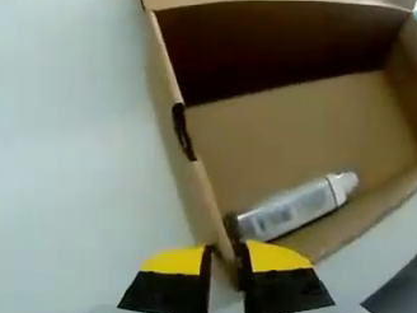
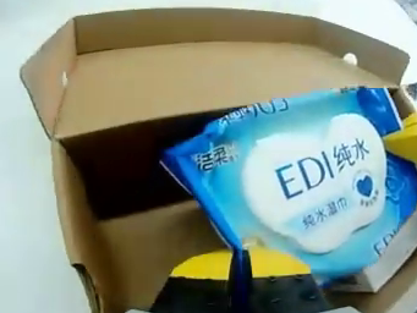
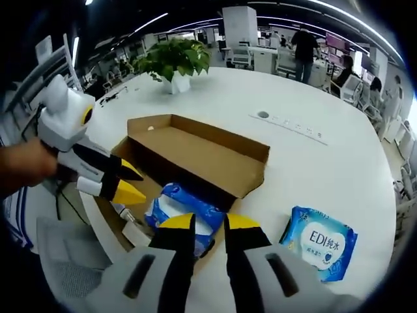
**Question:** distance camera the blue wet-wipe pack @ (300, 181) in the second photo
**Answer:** 5.2 inches

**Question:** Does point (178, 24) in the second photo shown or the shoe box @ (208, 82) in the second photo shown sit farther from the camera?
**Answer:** Point (178, 24) in the second photo shown

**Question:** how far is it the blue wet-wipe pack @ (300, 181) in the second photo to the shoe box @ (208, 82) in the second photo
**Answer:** 3.6 inches

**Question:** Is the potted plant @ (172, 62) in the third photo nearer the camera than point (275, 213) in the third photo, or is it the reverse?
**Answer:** Point (275, 213) in the third photo

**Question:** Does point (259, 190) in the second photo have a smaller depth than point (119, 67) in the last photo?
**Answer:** Yes

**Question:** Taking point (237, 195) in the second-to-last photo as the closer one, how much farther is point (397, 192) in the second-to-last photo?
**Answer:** 1.0 inches

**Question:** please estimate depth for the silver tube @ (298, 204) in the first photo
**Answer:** 7.1 inches

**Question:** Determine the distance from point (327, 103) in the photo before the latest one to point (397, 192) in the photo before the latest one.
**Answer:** 3.5 inches

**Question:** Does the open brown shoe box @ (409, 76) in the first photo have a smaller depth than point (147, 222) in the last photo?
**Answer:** No

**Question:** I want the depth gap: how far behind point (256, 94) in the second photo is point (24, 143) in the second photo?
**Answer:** 1.4 inches

